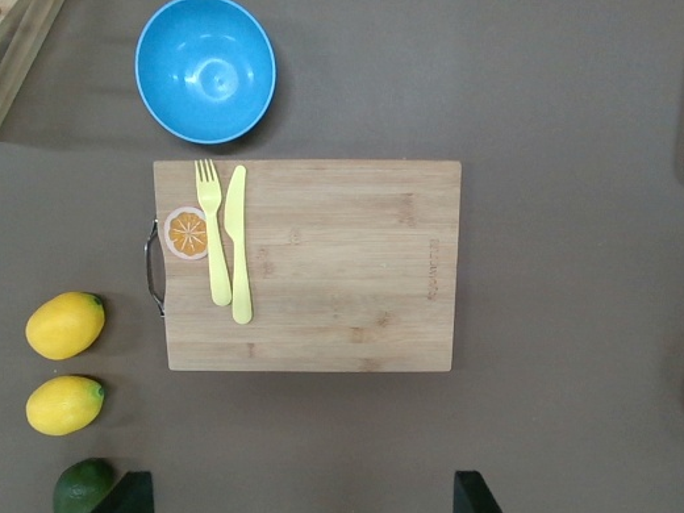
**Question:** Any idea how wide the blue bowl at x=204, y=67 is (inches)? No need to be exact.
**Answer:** Best guess: 5 in.

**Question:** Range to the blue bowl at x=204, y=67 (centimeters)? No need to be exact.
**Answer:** 52 cm or so.

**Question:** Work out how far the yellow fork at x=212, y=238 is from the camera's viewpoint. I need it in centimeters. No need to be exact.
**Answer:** Roughly 55 cm from the viewpoint.

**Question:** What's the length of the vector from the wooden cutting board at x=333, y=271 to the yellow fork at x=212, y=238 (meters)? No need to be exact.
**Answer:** My estimate is 0.14 m.

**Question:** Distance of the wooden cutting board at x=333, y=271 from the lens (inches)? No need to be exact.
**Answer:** It's roughly 22 in from the lens.

